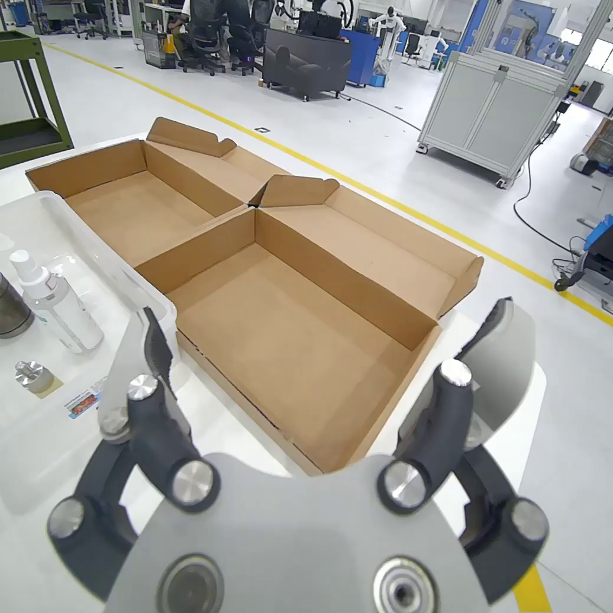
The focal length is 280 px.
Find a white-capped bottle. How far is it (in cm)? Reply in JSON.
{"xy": [49, 294], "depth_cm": 26.0}
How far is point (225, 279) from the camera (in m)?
0.42
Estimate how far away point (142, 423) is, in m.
0.07
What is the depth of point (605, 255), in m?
1.43
